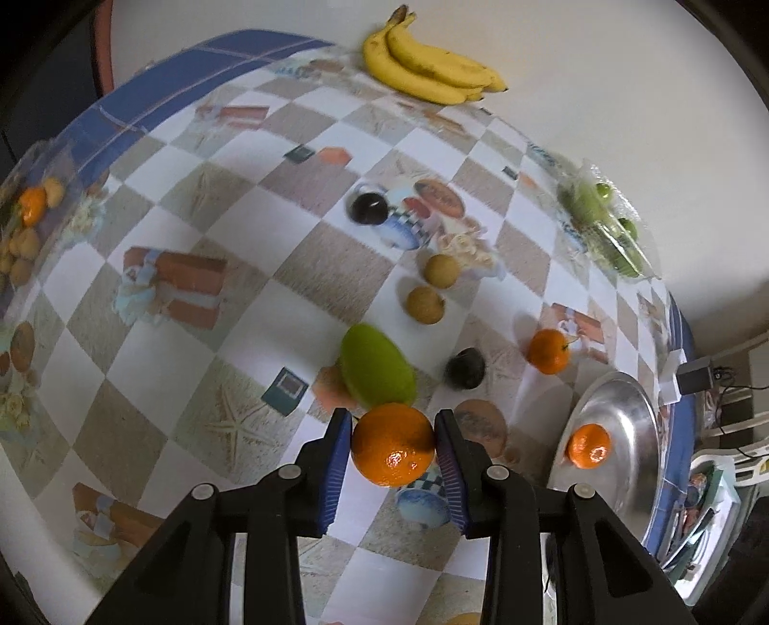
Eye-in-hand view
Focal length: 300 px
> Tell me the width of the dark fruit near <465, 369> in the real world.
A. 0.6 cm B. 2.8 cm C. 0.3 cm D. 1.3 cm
B. 2.8 cm
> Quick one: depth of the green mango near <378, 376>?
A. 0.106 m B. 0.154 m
B. 0.154 m
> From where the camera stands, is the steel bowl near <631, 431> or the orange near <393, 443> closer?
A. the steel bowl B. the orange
B. the orange
